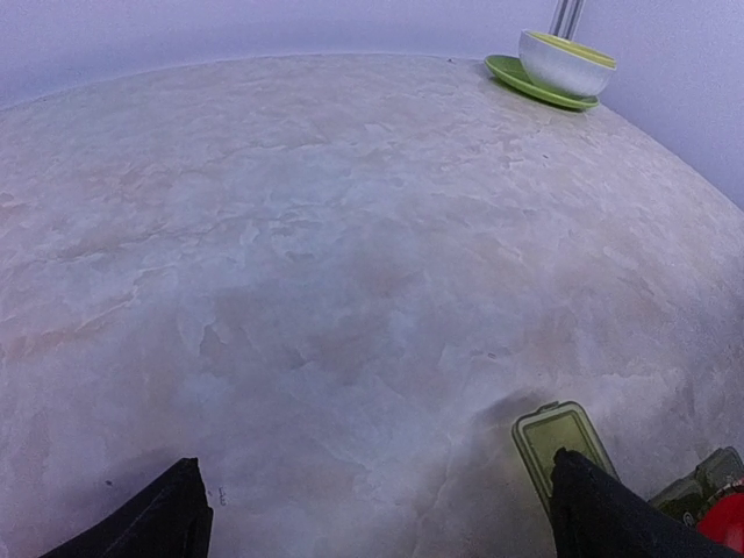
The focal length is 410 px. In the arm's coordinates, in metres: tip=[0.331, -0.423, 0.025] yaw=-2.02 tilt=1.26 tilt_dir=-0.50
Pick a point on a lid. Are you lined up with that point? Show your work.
Lid: at (559, 424)
Spot straight below the gripper: (366, 502)
Offset right in the picture ≈ 0.057 m
Offset up in the picture ≈ 0.017 m
Picture right, in the arm's axes = (cos(yaw), sin(yaw)) = (cos(-2.02), sin(-2.02)) = (-0.434, -0.901)
Picture up, in the arm's axes = (-sin(yaw), cos(yaw)) = (0.901, -0.434)
Move = offset right · picture right + offset up · picture up = 0.057 · (-0.434, -0.901) + 0.017 · (0.901, -0.434) = (-0.009, -0.059) m
Goal = tip + move = (0.331, -0.423) + (-0.009, -0.059) = (0.322, -0.482) m
Distance to move = √((-0.009)² + (-0.059)²) = 0.060 m
Lined up (within 0.02 m)? 0.060 ≥ 0.02, so no
